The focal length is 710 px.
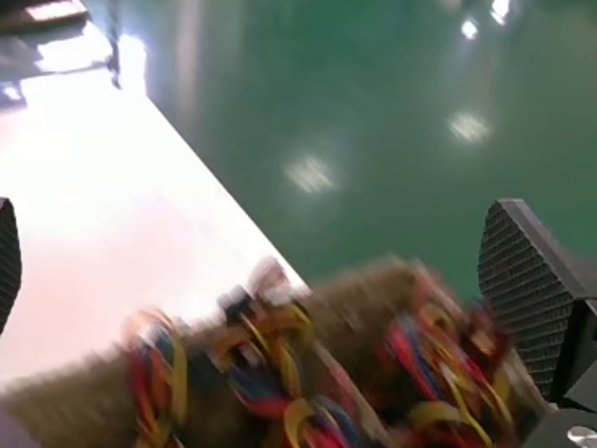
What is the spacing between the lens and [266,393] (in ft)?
1.27

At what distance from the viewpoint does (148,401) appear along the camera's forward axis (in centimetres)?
36.3

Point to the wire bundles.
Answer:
[291, 388]

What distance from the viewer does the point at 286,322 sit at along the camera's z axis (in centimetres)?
39.7

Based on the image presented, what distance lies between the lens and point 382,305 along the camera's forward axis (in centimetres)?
46.5

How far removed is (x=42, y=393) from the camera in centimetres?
36.0

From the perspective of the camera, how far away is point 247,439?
0.45 metres

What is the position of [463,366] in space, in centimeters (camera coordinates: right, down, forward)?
(8.4, 7.3, 38.9)

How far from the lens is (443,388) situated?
378mm

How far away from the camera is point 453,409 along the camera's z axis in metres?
0.37
